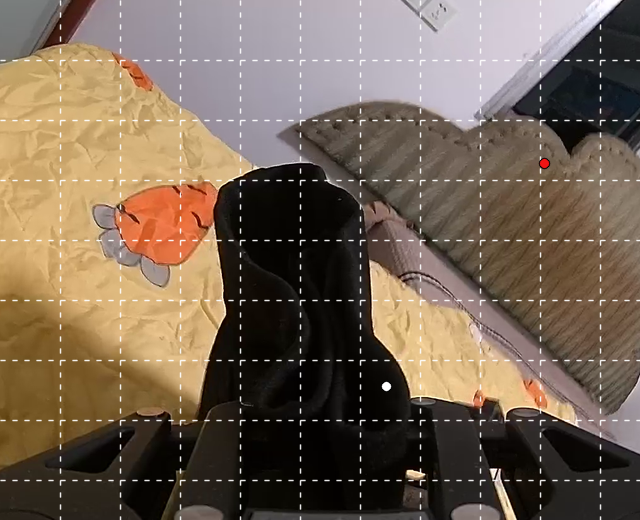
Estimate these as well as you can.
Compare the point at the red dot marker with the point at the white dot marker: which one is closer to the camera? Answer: point at the white dot marker
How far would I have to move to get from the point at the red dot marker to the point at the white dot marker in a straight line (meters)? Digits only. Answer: 1.49
